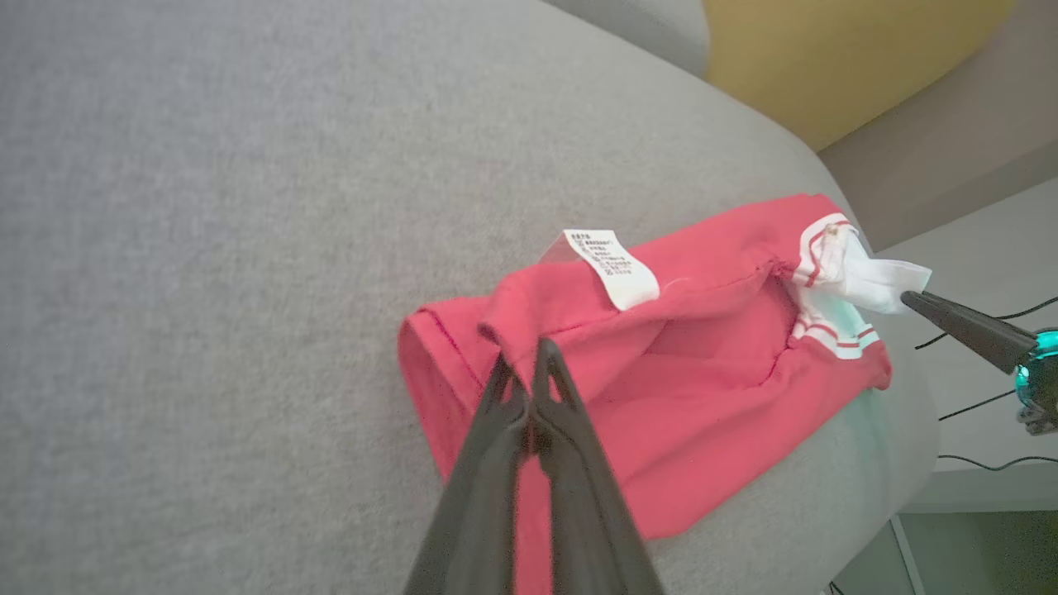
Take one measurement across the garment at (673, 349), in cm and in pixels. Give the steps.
Actual span: about 13.5 cm
Edges: (644, 244), (717, 505)
Span in pixels = sqrt((717 - 644)^2 + (505 - 244)^2) = 271 px
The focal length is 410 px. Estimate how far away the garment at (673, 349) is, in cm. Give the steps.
Depth = focal length * actual span / span in pixels = 410 * 13.5 / 271 = 20.4 cm
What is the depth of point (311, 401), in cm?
12.9
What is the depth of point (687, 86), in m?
0.38
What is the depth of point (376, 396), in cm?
14.0
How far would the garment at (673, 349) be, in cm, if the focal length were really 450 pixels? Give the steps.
Depth = focal length * actual span / span in pixels = 450 * 13.5 / 271 = 22.4 cm
